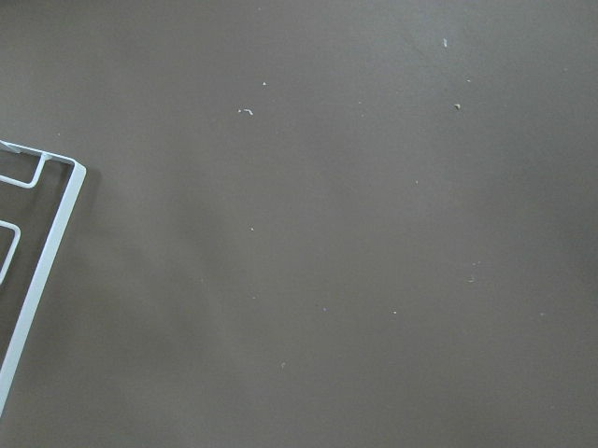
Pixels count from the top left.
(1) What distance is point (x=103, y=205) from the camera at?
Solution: 320 millimetres, roughly.
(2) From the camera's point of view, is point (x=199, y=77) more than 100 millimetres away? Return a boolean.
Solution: True
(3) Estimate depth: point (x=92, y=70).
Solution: I'd say 344 millimetres.
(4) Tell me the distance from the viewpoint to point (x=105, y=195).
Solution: Somewhere near 322 millimetres.
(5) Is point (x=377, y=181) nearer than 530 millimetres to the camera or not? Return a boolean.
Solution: True
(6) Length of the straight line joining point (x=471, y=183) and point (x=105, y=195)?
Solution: roughly 270 millimetres
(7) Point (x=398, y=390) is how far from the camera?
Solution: I'd say 289 millimetres.
